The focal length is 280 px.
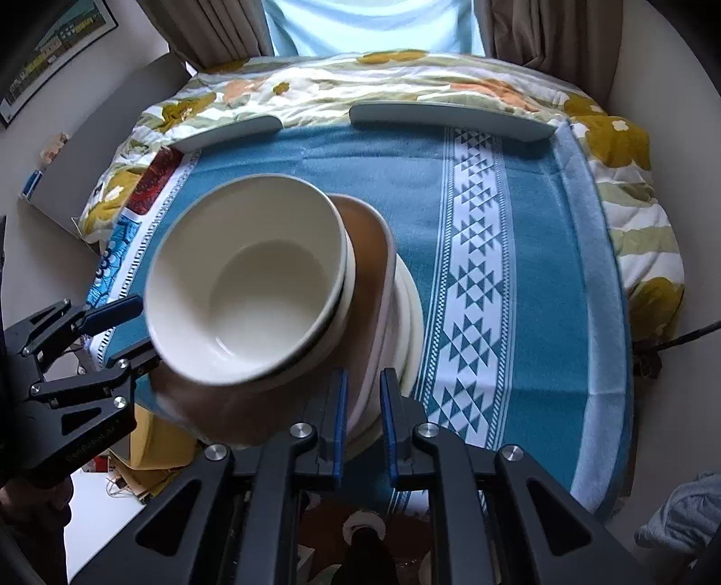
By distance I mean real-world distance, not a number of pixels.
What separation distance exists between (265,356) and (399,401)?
0.086 m

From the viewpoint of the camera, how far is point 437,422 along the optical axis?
0.177m

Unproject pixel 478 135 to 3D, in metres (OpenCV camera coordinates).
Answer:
(0.144, -0.213, 0.271)

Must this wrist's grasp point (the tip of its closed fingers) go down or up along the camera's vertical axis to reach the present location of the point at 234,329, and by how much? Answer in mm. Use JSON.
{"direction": "up", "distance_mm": 23}

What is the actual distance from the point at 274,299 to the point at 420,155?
236mm

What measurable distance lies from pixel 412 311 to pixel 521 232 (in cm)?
14.8

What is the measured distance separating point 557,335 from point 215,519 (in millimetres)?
238

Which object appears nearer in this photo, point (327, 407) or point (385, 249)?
point (327, 407)

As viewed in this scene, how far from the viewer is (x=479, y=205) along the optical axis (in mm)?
238

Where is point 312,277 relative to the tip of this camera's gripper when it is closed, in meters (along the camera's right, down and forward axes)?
(-0.029, -0.054, 0.030)

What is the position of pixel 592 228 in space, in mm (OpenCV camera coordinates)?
(205, -70, 174)

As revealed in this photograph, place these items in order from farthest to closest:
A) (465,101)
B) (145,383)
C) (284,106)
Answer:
(284,106)
(465,101)
(145,383)

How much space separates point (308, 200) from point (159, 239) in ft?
1.033

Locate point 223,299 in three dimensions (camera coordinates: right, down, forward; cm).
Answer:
(-8.7, -0.5, 16.0)

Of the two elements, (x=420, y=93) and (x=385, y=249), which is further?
(x=420, y=93)

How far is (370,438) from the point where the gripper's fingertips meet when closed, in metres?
0.042

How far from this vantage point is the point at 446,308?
20.7 centimetres

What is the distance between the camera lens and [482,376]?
183mm

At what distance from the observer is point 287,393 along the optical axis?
0.140m

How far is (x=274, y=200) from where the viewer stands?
0.488 ft

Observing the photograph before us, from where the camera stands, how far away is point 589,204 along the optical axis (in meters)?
0.175

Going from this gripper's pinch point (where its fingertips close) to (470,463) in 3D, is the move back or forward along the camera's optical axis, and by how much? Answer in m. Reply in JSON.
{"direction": "back", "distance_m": 0.068}

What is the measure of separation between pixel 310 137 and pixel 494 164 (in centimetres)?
23.6

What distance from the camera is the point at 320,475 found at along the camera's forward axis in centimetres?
6.4

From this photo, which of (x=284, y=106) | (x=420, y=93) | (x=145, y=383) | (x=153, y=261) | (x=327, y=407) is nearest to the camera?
(x=327, y=407)

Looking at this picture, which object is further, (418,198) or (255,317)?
(418,198)

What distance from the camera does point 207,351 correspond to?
0.137m
